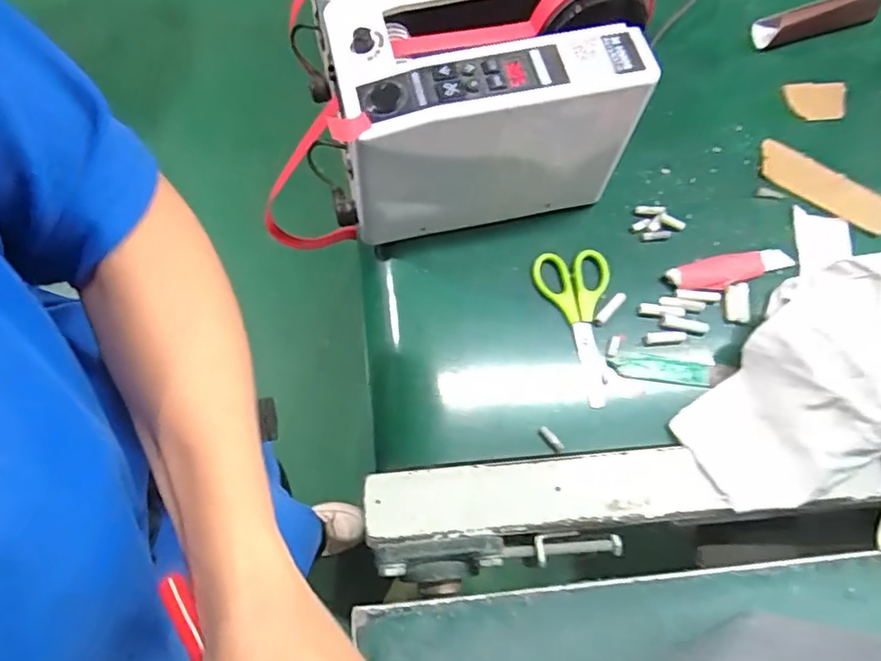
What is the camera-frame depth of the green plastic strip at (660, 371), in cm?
46.0
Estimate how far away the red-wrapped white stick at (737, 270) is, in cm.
48.4
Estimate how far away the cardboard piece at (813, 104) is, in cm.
54.5
